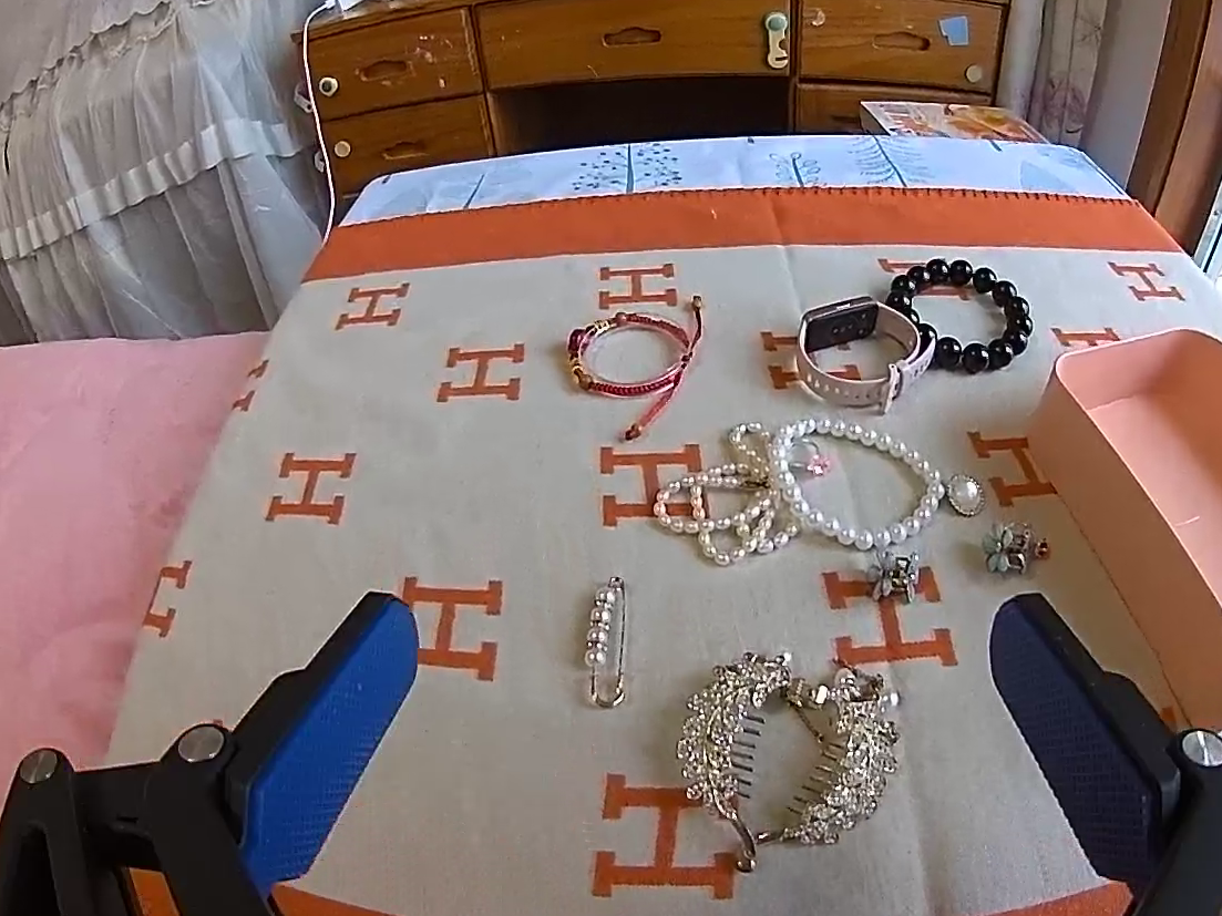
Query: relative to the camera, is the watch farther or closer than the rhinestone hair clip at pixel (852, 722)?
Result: farther
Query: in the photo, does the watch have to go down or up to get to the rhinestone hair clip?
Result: down
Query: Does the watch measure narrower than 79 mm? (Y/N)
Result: Y.
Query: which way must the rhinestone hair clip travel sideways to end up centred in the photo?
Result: left
